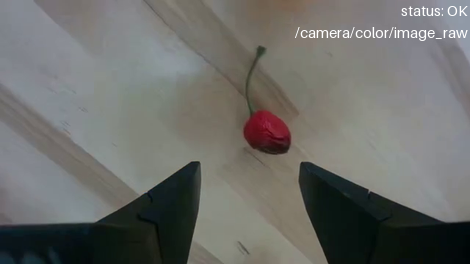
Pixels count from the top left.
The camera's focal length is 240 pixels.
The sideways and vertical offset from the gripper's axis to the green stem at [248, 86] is 0.1 inches to the left and 1.4 inches up.
